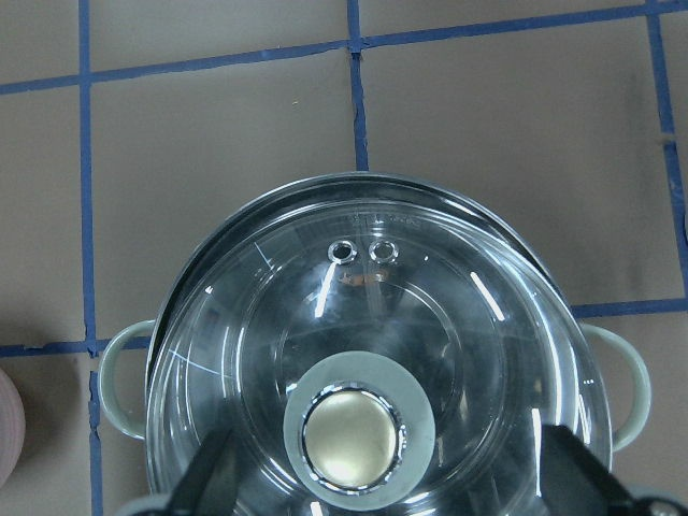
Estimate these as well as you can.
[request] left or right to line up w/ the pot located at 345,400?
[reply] left
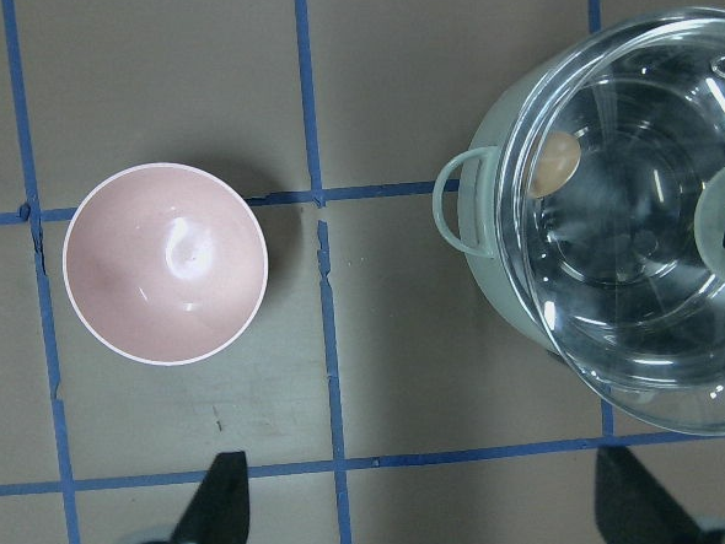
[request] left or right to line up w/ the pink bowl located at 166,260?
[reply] left
